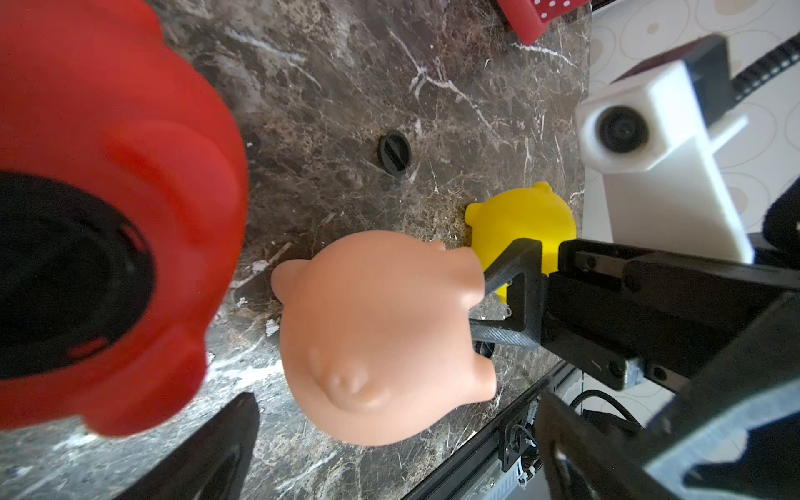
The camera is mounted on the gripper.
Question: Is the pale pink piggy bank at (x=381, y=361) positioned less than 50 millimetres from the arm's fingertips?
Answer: Yes.

